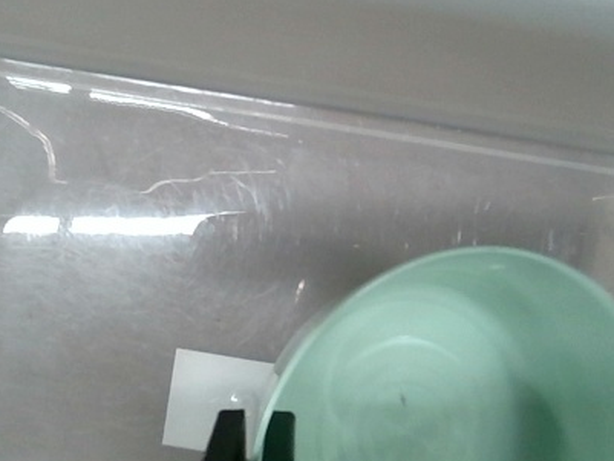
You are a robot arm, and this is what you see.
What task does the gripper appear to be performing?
The gripper appears to be grasping or releasing a container by its rim.
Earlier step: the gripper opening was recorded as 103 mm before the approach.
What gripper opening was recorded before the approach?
The recorded gripper opening was 103 mm.
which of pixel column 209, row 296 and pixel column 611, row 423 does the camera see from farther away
pixel column 209, row 296
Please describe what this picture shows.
A pale green, rounded container rests on a scratched, shiny grey surface beside a white rectangular patch, with dark gripper tips at its rim.
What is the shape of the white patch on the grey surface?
The visible part of the white patch appears rectangular.
